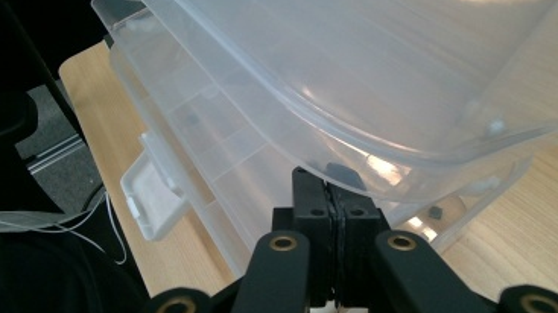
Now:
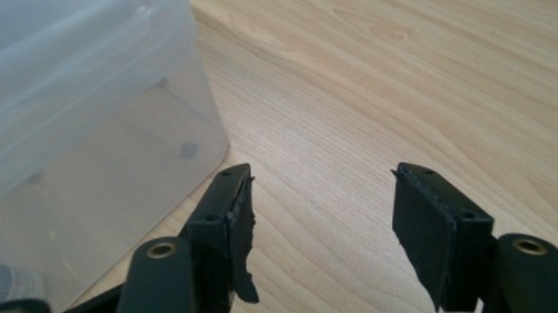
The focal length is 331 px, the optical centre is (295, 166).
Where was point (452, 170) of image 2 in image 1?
out of view
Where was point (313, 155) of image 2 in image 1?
[548, 238]
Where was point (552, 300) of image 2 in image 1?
on the gripper
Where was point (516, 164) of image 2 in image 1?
out of view
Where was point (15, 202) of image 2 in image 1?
hidden
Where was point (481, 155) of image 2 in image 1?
out of view
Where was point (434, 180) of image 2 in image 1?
on the gripper
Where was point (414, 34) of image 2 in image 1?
out of view
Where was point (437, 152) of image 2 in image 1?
out of view
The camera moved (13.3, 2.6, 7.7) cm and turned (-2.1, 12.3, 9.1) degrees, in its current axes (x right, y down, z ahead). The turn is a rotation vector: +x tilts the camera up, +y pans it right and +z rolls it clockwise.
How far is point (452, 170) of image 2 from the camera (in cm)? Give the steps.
Same point in image 1: out of view, so can't triangulate
Depth: about 20.6 cm
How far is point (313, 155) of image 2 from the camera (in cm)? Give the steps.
Same point in image 1: (548, 238)
Lens distortion: small
With the camera's turn undone = (548, 238) rotated by (2.1, -12.3, -9.1) degrees = (455, 187)
Shift in x = 455 - 313 = 142 px
Pixels from centre = 455 - 295 = 160 px
Depth = (focal length * move right - pixels from centre * move ahead) / shift = (331 * 13.3 - 160 * 7.7) / 142 = (4402.3 - 1232) / 142 = 3170.3 / 142 = 22.3 cm
